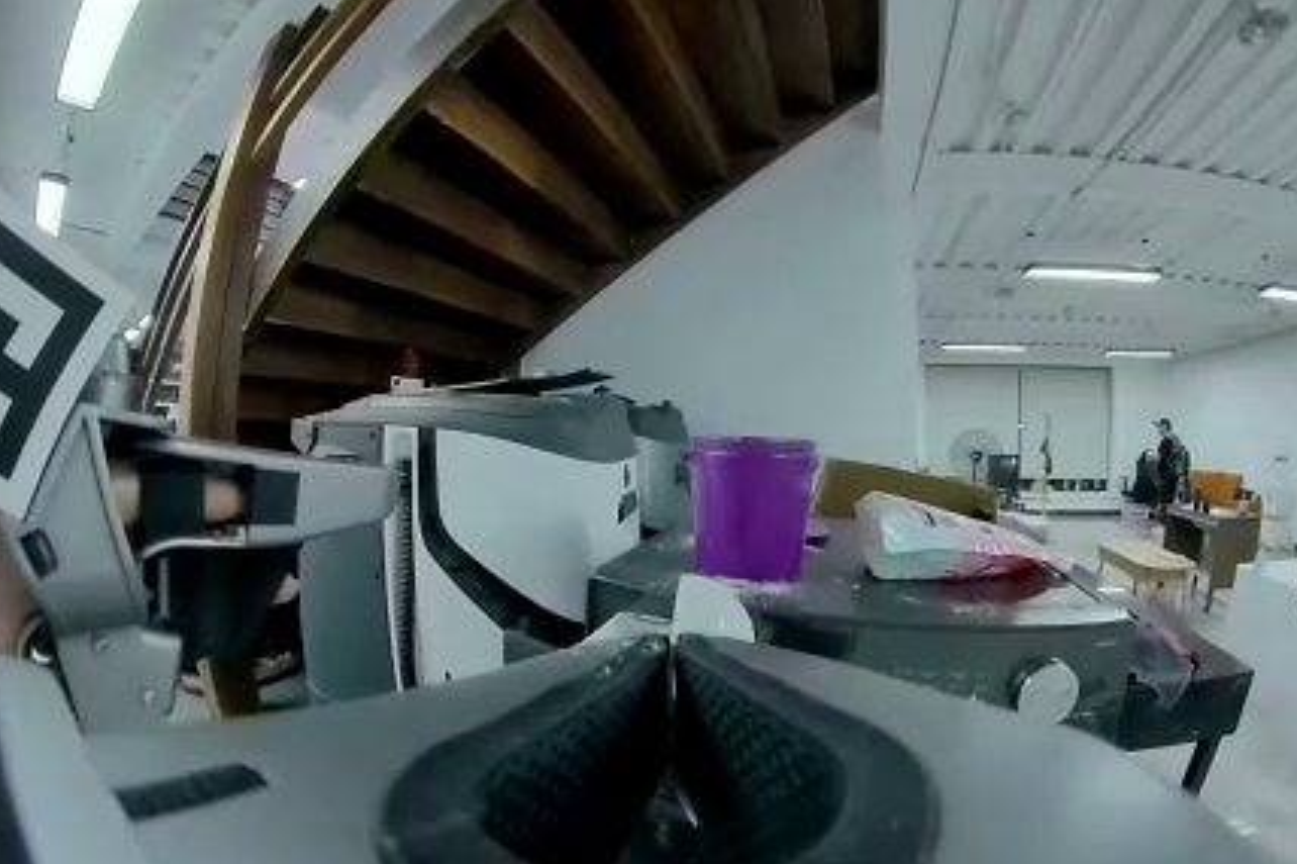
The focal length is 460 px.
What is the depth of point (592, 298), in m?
2.070
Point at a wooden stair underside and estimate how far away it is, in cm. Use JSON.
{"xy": [619, 113], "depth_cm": 133.7}
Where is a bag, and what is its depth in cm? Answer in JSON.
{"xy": [953, 541], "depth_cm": 49.3}
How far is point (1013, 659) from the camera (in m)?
0.345
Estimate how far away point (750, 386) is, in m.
1.935
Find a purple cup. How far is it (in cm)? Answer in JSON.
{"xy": [756, 504], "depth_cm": 51.7}
